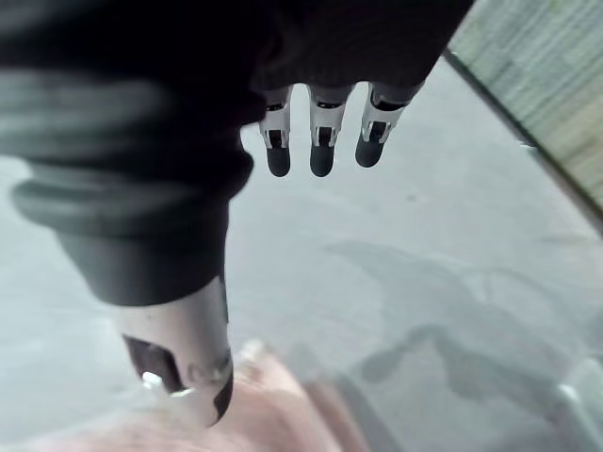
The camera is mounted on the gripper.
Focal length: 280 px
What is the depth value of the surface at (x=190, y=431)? That's 18.2 cm.
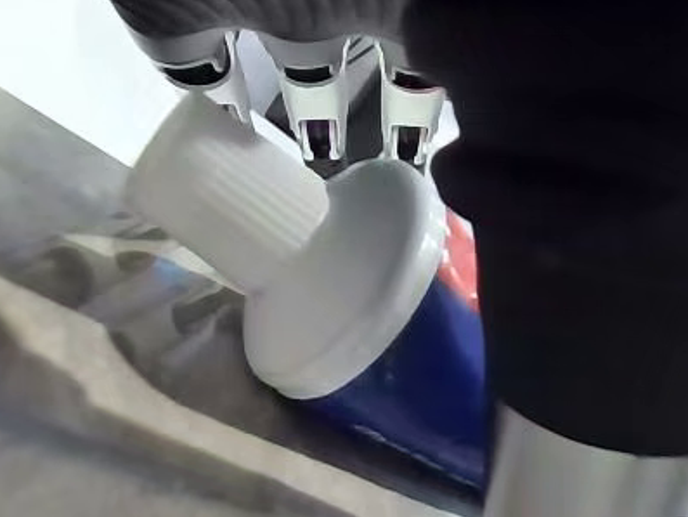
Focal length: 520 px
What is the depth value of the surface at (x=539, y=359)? That's 6.0 cm.
